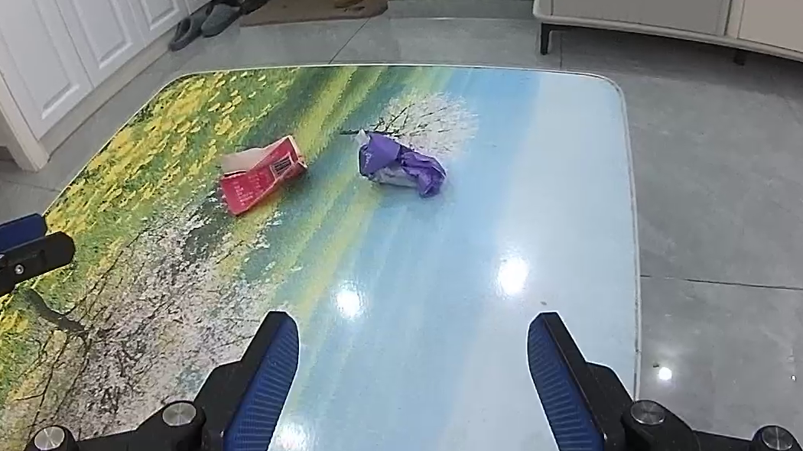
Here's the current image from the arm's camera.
- Can you tell how far the flattened red packet at <261, 173> is from the camera? Answer in a sentence.
- The flattened red packet at <261, 173> appears at a camera distance of 37.0 cm.
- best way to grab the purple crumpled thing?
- Pinch it gently across the middle
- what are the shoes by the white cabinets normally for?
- They're worn on the feet for walking.
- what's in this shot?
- A gripper with two blue-padded fingers is over a glossy table printed with a flower and tree scene, with a crumpled red packet and a crumpled purple wrapper on it.
